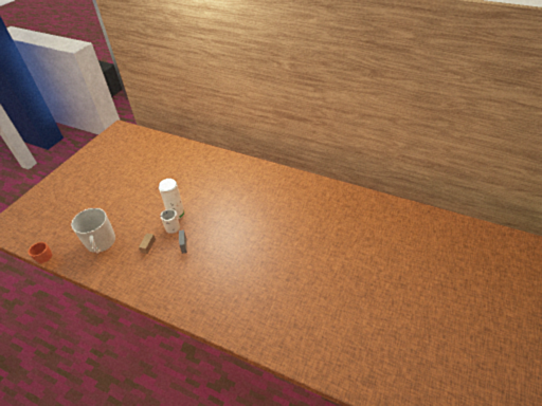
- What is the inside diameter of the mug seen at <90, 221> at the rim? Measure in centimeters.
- 9.0 cm
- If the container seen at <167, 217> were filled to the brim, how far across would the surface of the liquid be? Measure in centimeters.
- 4.0 cm
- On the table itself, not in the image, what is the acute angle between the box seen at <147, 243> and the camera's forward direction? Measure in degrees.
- 13°
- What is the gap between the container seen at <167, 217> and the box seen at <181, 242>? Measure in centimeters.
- 3.3 cm
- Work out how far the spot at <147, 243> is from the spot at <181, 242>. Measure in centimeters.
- 10.4 cm
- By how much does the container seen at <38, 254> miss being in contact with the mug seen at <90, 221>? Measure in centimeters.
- 8.8 cm
